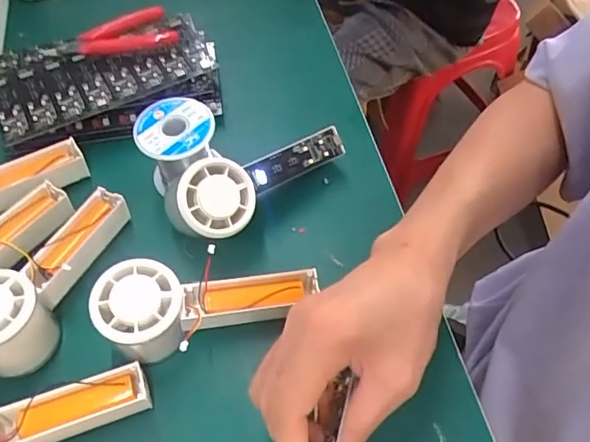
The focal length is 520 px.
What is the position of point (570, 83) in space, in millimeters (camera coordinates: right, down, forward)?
(183, -92, 345)

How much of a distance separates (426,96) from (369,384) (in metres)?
0.843

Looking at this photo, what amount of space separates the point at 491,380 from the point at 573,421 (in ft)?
0.313

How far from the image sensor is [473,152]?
365 mm

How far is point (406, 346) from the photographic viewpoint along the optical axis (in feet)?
0.906

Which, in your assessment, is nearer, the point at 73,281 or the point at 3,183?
the point at 73,281

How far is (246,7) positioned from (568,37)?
0.372m

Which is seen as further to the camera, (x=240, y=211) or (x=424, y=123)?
(x=424, y=123)

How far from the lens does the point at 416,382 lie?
282mm

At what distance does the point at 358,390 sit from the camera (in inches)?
10.96

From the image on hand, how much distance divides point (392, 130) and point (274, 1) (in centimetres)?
53.9

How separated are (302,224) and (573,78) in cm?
22.2

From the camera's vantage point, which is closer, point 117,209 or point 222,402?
point 222,402

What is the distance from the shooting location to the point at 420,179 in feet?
4.135

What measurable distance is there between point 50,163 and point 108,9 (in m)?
0.313

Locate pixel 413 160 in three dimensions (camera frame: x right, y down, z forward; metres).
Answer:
(0.279, -0.141, 1.214)

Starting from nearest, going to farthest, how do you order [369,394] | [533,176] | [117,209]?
[369,394], [533,176], [117,209]

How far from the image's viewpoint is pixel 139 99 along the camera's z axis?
1.535ft

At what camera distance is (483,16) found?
0.891 meters

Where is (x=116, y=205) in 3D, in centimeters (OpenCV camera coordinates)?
(-14.3, -1.2, 41.0)

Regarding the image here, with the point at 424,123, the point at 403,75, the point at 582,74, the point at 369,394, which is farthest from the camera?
the point at 424,123

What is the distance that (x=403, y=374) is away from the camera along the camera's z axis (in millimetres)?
279

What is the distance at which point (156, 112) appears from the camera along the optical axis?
1.348 feet
